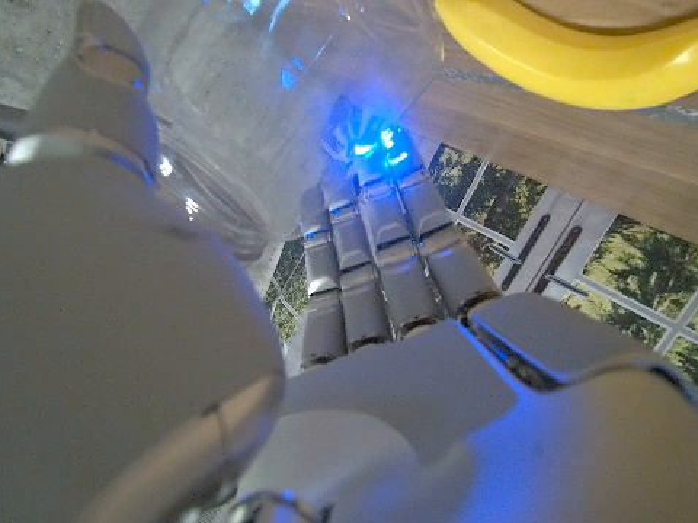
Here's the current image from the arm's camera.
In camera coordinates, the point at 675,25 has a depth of 160 mm.
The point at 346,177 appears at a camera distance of 134 mm.
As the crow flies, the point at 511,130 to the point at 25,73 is 782 mm.
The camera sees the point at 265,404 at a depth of 54 mm.
